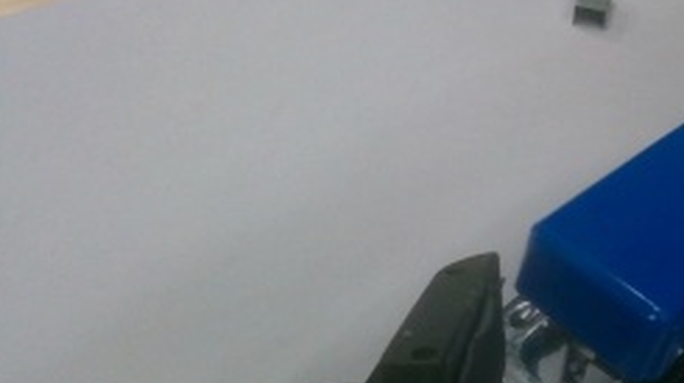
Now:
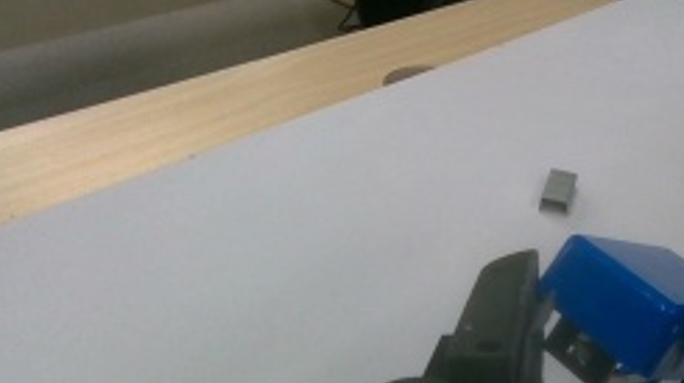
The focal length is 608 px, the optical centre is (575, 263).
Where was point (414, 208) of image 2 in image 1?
[427, 22]
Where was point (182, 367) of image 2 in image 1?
[167, 178]
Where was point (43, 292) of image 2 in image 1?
out of view
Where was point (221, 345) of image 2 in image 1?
[212, 156]
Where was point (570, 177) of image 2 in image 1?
out of view
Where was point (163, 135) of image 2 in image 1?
out of view
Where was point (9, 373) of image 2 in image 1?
out of view
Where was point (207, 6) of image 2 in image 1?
out of view
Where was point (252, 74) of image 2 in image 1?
out of view
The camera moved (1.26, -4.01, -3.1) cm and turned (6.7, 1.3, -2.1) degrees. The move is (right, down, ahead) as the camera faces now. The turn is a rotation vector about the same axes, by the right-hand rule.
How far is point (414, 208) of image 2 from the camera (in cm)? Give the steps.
In image 1: (427, 22)
Lens distortion: small
Without the rotation = (427, 22) rotated by (-6.7, -1.3, 2.1) degrees = (426, 95)
Shift in y = 95 − 208 = -113 px
Pixels from centre = 95 − 263 = -168 px
Depth = (focal length × move down − pixels from centre × move ahead) ÷ shift = (608 × (-4.01) − (-168) × (-3.1)) ÷ (-113) = (-2438.08 − 520.8) ÷ (-113) = -2958.88 ÷ (-113) = 26.2 cm
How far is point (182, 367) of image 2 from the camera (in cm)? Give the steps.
In image 1: (167, 178)
Lens distortion: small
Without the rotation = (167, 178) rotated by (-6.7, -1.3, 2.1) degrees = (153, 234)
Shift in y = 234 − 367 = -133 px
Pixels from centre = 234 − 263 = -29 px
Depth = (focal length × move down − pixels from centre × move ahead) ÷ shift = (608 × (-4.01) − (-29) × (-3.1)) ÷ (-133) = (-2438.08 − 89.9) ÷ (-133) = -2527.98 ÷ (-133) = 19.0 cm
